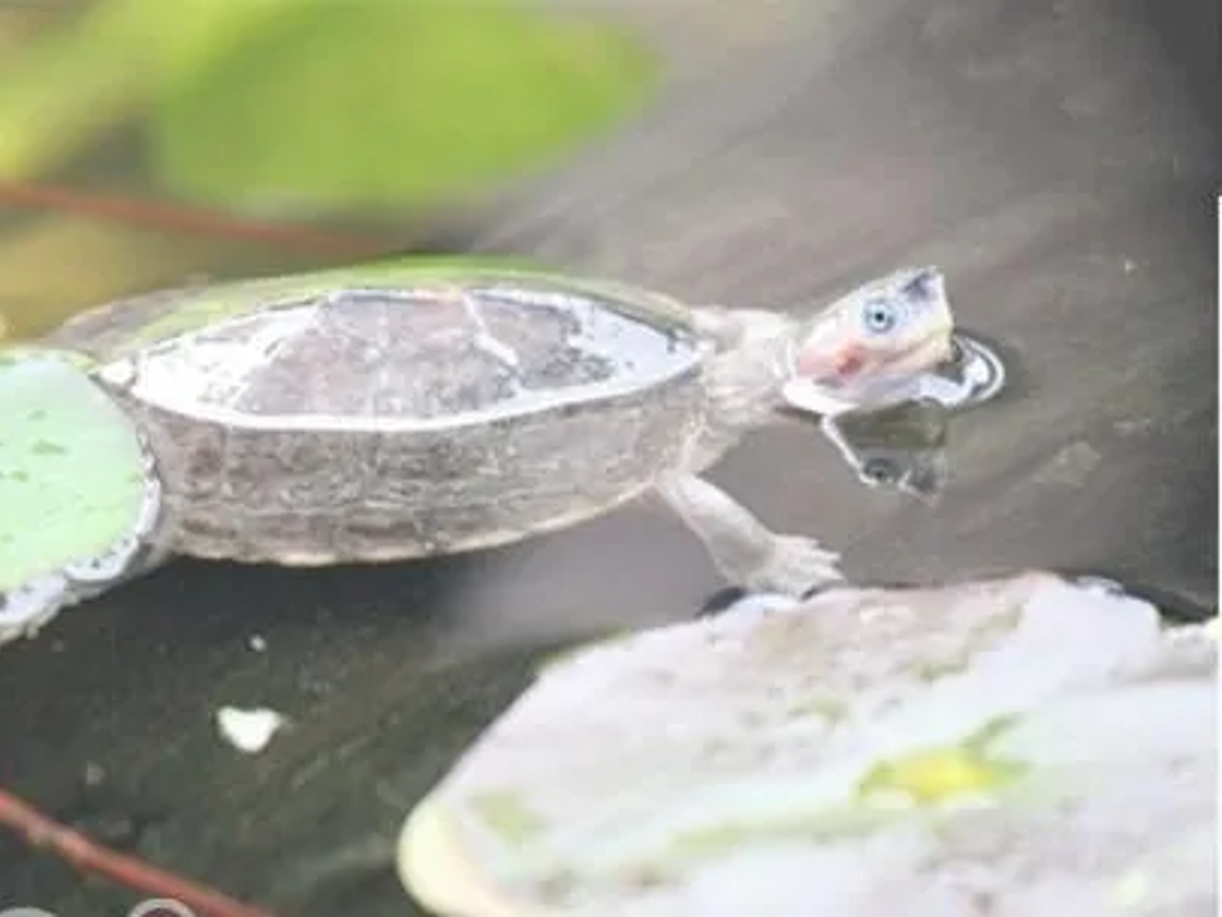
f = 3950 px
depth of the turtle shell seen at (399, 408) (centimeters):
95
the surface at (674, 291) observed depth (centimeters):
99
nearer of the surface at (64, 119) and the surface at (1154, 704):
surface at (1154, 704)
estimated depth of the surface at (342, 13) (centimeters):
108
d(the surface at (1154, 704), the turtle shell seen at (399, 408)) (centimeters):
20
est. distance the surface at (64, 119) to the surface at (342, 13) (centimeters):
8
